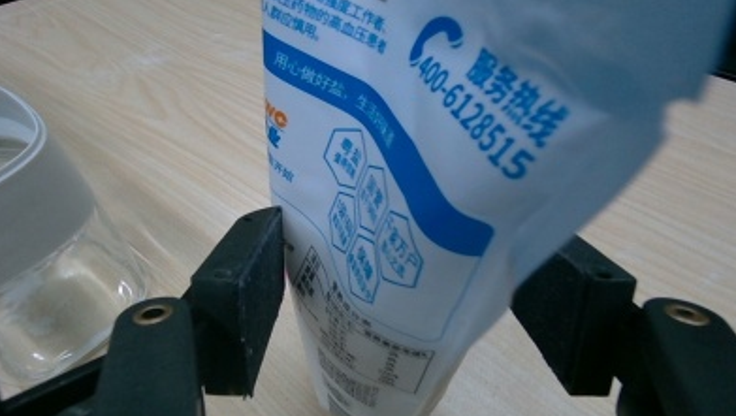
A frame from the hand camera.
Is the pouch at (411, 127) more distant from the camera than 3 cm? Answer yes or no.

yes

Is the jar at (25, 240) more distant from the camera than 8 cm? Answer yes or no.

yes

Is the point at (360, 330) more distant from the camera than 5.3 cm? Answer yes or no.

yes

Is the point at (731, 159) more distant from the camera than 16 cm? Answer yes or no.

yes

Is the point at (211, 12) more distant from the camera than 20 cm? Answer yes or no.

yes

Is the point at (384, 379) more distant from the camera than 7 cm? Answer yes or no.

yes

